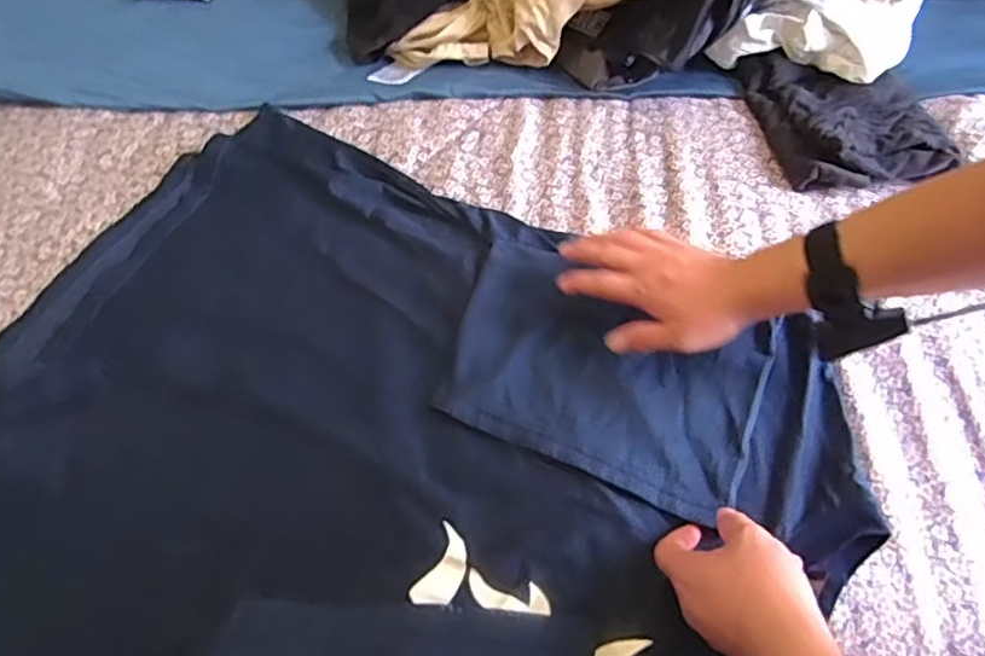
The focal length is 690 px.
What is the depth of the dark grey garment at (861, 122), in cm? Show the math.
Edges: (734, 72), (960, 162)
Real size ≈ 25.8 cm
Apparent size = sqrt((960 - 734)^2 + (162 - 72)^2) = 243 px
Depth = focal length * real size / apparent size = 690 * 25.8 / 243 = 73.3 cm
